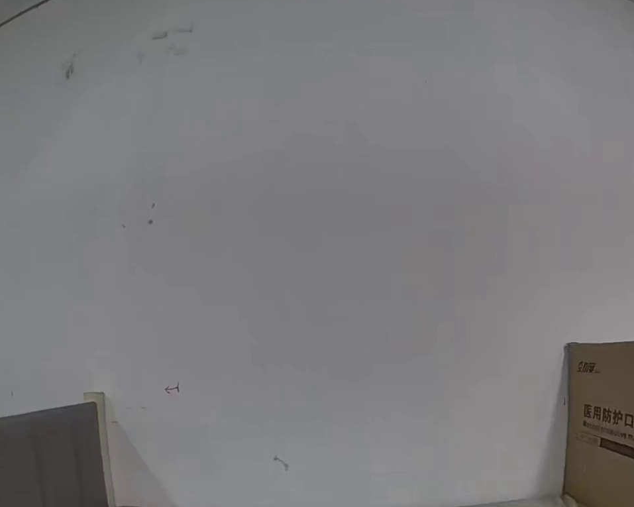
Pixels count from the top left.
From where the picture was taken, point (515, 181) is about 1.164 m away.
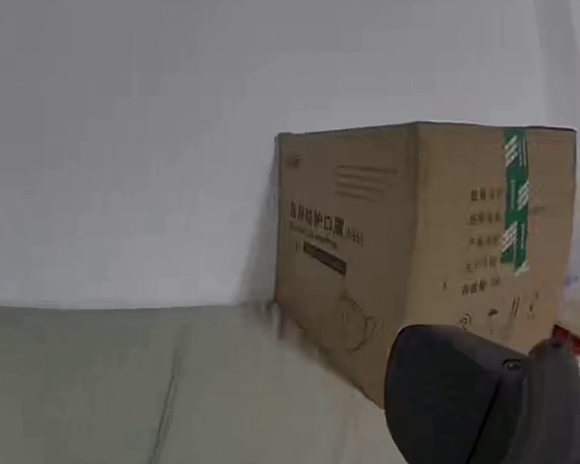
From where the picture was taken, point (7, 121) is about 0.833 m away.
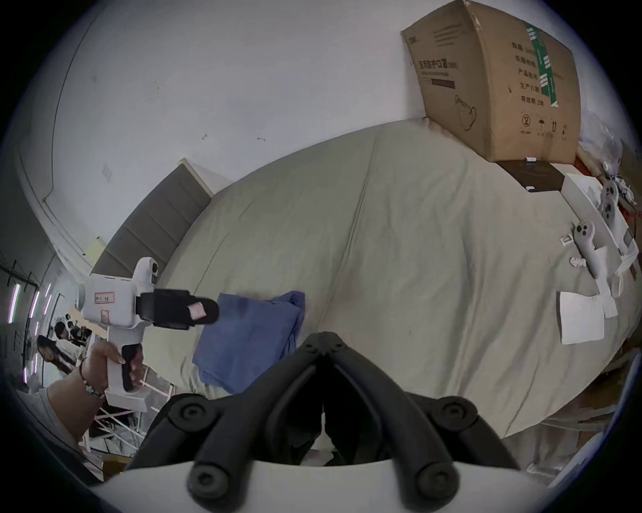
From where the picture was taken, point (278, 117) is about 0.836 m away.
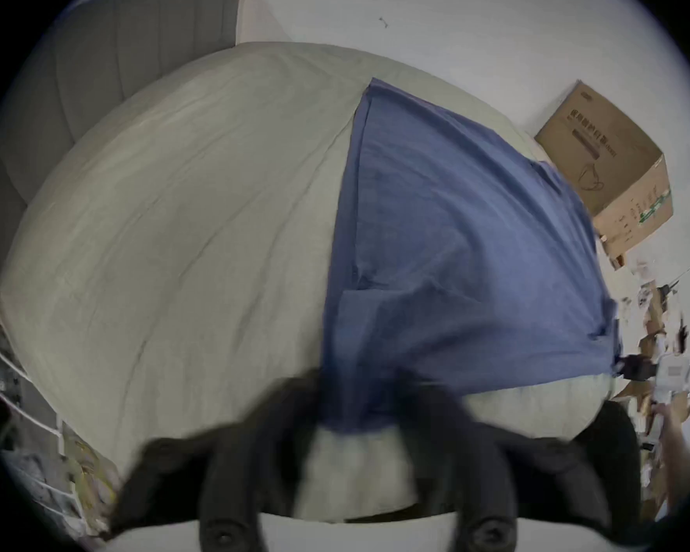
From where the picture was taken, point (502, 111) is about 0.683 m away.
